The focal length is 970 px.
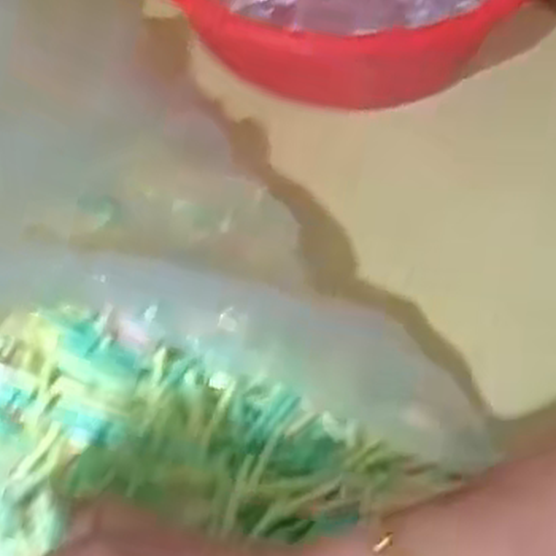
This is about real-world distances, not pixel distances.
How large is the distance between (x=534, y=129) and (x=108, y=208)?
0.286 metres

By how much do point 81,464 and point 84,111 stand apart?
0.698 feet

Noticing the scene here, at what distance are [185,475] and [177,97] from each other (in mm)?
249

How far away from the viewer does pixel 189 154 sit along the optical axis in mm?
524

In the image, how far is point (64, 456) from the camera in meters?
0.404

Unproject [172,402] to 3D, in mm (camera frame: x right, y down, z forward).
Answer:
(-46, 54, 424)

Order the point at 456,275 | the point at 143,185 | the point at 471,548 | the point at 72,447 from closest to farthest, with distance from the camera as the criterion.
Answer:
the point at 471,548 < the point at 72,447 < the point at 143,185 < the point at 456,275

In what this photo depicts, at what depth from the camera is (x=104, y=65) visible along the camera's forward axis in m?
0.555

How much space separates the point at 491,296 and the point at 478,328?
1.00 inches

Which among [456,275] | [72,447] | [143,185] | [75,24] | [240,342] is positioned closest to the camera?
[72,447]

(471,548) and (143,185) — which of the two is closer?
(471,548)

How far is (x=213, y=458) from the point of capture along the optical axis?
415 millimetres

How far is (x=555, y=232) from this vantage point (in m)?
0.621

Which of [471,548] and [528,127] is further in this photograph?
[528,127]

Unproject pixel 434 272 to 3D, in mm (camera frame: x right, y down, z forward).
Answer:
(100, -4, 620)

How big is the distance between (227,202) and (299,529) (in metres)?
0.181

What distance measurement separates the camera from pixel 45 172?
490mm

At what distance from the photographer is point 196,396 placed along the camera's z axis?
0.429m

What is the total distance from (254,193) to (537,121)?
206 mm

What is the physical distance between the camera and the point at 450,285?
0.623m

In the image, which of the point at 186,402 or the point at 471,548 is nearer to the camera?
the point at 471,548

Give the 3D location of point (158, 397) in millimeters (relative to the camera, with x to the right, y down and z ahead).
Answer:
(-52, 52, 424)

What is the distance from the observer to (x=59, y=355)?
42.6cm
